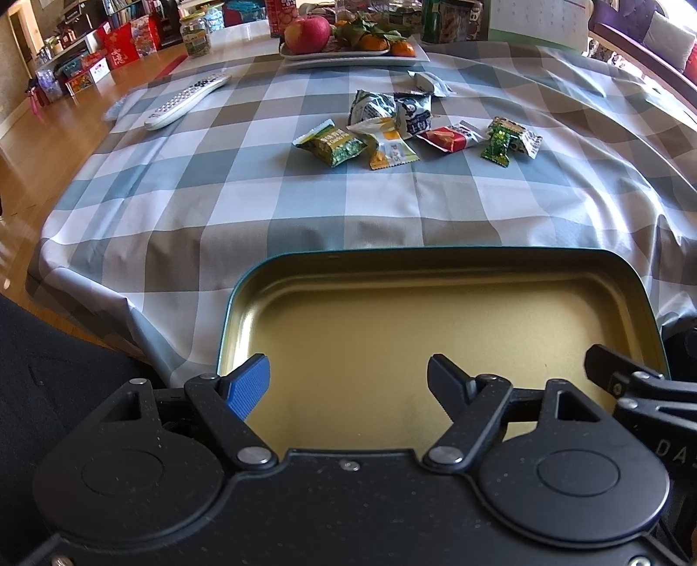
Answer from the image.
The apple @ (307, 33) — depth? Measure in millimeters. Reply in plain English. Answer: In camera coordinates, the apple @ (307, 33) has a depth of 390 millimeters.
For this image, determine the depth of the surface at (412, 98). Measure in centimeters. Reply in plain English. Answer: The distance from the camera to the surface at (412, 98) is 30.0 centimeters.
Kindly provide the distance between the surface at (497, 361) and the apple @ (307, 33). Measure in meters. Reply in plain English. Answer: A straight line from the surface at (497, 361) to the apple @ (307, 33) would be 0.509 meters long.
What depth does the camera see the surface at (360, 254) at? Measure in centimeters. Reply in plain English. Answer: The camera sees the surface at (360, 254) at a depth of 20.6 centimeters.
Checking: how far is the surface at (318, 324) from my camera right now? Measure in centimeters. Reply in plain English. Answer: Relative to the camera, the surface at (318, 324) sits at a depth of 21.2 centimeters.
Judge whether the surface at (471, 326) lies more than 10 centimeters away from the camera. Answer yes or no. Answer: Yes.
